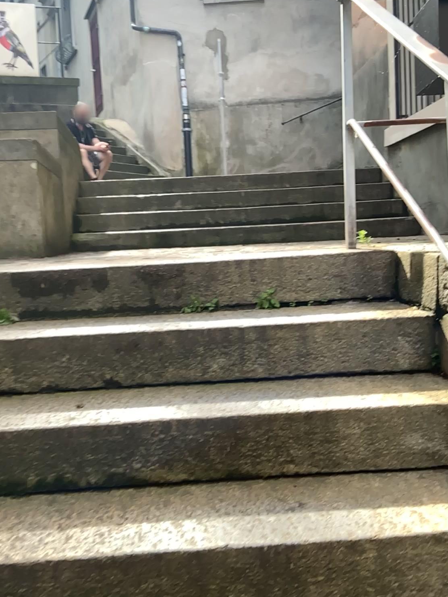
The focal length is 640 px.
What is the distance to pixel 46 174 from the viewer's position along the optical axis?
366 cm

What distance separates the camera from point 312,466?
1.60 metres

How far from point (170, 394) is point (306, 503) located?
499 mm

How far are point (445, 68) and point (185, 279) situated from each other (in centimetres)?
106

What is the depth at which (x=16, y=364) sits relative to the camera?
187 cm

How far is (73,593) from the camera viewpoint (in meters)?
1.29

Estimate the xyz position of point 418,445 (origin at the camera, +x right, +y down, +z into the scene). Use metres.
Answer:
(0.48, 0.37, 1.62)

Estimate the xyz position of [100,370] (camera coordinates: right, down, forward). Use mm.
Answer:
(-357, 208, 1873)

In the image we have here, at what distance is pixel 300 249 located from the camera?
2270 millimetres

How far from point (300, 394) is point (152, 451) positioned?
423 mm

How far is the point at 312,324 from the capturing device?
6.24ft

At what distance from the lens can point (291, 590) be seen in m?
1.31

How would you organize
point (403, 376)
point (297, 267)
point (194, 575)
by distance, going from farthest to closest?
point (297, 267) > point (403, 376) > point (194, 575)

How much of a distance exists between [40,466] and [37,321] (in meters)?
0.60

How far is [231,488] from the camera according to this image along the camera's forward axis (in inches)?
60.7

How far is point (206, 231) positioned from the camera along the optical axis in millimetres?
4851

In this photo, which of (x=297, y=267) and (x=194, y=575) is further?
(x=297, y=267)

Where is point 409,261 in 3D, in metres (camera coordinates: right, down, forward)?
(0.62, -0.13, 2.18)

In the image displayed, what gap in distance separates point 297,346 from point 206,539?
72 centimetres

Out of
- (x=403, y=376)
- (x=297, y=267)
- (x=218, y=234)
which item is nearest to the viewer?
(x=403, y=376)

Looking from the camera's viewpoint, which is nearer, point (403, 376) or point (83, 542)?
point (83, 542)

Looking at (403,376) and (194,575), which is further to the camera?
(403,376)

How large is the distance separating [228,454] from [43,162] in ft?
8.69
